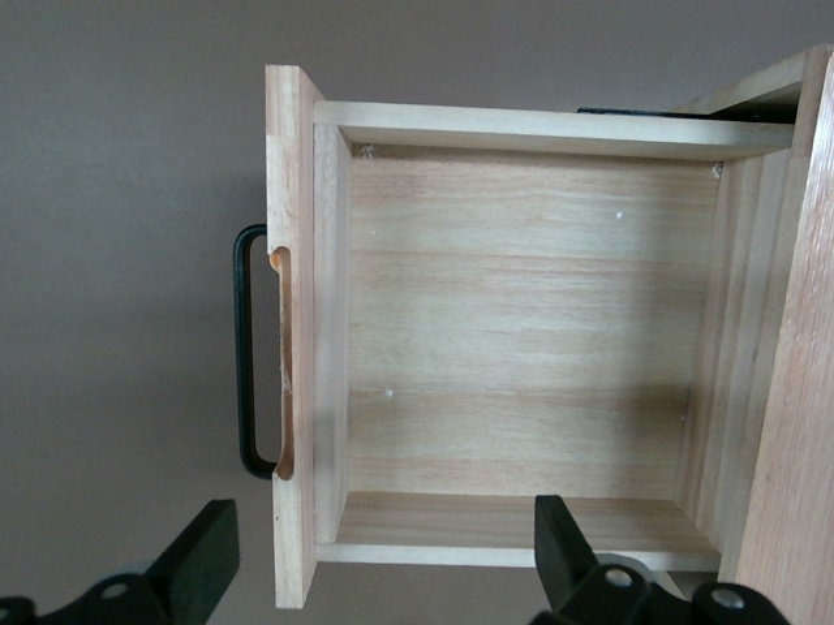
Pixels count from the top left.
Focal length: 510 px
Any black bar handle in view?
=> yes
